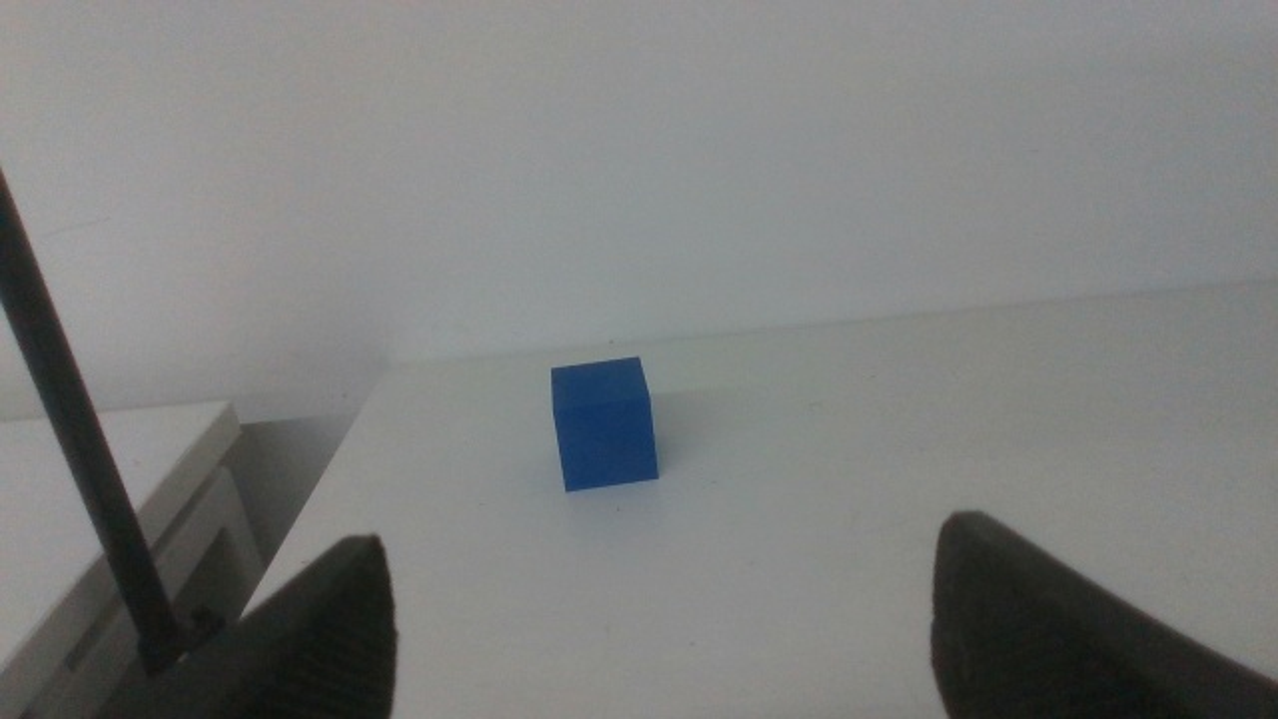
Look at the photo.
The span of the blue cube from edge to edge is two inches.
